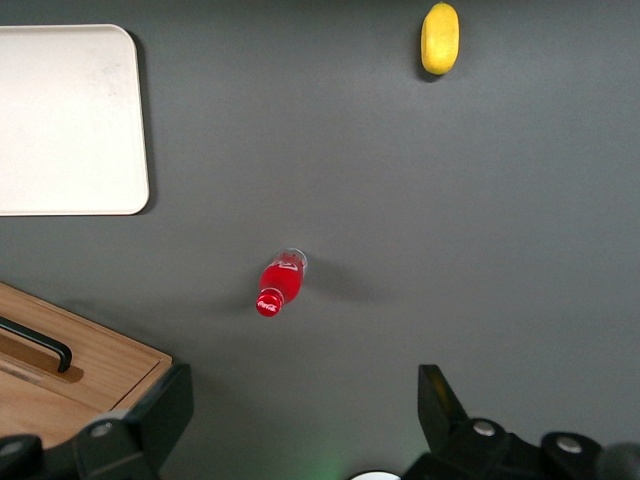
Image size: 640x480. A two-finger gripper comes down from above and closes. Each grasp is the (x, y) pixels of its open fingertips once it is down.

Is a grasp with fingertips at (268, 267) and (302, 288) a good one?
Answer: No

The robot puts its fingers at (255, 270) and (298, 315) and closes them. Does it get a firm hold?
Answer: Yes

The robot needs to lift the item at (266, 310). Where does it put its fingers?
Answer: [[258, 281], [292, 303]]

